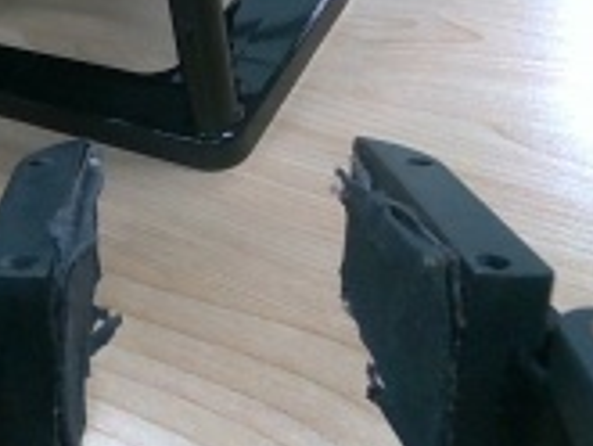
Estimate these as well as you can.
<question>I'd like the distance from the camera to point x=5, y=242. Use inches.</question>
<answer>3.1</answer>
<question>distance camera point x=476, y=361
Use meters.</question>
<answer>0.078</answer>
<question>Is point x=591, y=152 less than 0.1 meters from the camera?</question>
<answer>No.</answer>
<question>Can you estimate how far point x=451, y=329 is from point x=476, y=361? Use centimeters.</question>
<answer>0.4</answer>
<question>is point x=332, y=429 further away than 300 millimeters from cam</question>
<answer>No.</answer>
